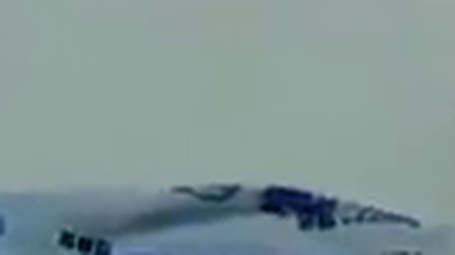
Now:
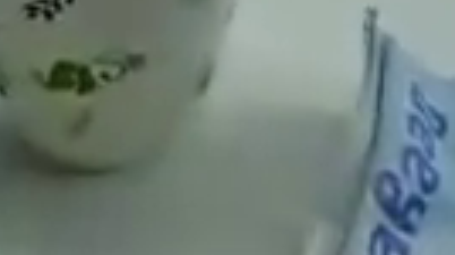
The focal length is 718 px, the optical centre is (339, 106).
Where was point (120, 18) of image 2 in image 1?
out of view
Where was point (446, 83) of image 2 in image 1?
[4, 195]
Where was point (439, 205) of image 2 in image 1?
out of view
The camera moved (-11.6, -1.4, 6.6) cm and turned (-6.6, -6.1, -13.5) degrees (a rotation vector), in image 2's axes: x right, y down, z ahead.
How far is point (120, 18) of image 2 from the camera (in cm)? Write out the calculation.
In image 1: out of view, so can't triangulate
Depth by eye ≈ 11.6 cm
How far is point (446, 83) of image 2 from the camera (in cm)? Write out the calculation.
In image 1: (4, 195)
Lens distortion: too large to triangulate
Depth by eye ≈ 17.2 cm
